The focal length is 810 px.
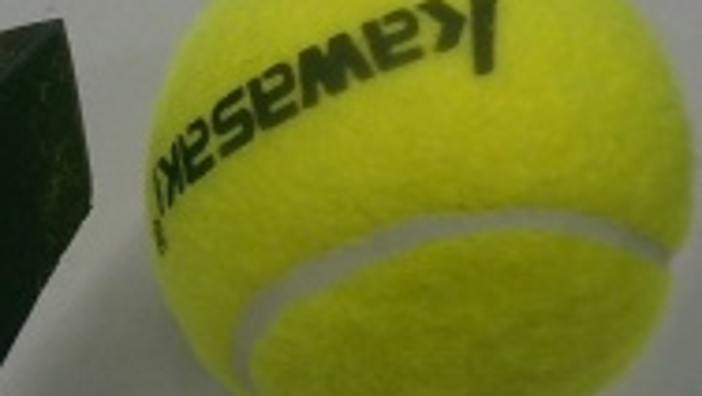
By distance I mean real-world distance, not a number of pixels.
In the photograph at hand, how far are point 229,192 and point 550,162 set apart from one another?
31mm

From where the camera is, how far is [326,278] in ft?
0.251

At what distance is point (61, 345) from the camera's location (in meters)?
0.123

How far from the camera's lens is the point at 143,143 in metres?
0.133

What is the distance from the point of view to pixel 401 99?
74mm

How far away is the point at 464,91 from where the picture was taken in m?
0.074

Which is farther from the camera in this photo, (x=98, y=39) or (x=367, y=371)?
(x=98, y=39)

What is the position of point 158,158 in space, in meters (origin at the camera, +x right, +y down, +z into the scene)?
(-0.021, -0.004, 0.090)

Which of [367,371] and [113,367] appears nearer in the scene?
[367,371]

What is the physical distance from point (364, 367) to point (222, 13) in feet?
0.125

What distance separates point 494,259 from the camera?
0.074 meters

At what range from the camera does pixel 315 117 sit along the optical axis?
0.247 ft

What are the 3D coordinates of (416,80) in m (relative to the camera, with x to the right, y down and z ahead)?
(0.006, -0.011, 0.074)

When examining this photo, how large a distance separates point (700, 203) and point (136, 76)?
4.04 inches

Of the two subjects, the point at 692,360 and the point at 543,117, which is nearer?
the point at 543,117

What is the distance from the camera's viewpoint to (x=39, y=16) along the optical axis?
0.137 m

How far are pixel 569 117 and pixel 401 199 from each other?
18mm

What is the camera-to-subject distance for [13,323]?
3.26 inches

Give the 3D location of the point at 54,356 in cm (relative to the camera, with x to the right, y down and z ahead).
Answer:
(-4.3, 2.3, 12.3)

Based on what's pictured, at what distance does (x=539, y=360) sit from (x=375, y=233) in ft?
0.069
